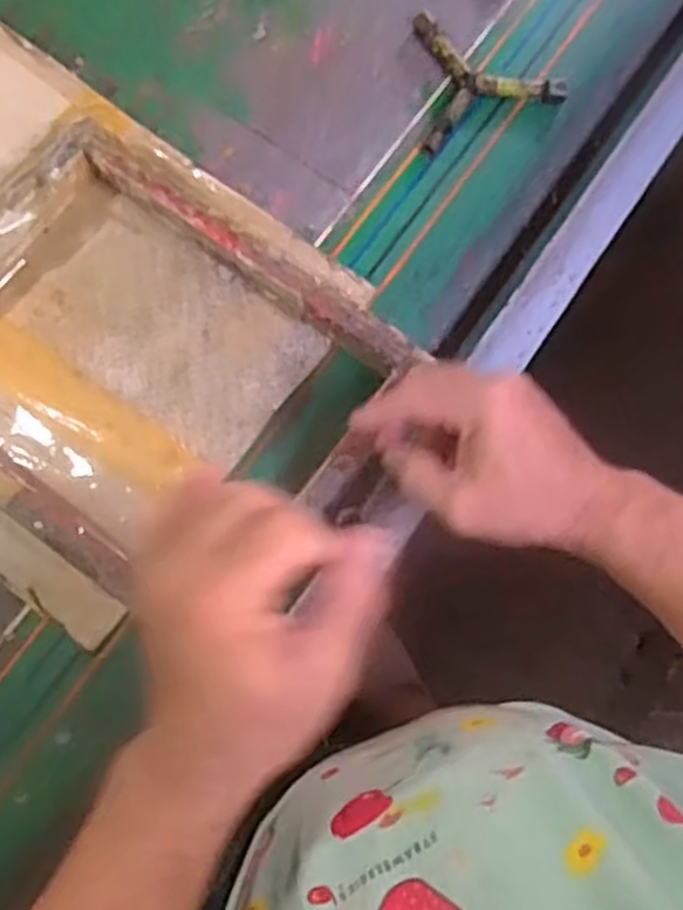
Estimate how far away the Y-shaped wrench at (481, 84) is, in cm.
69.3
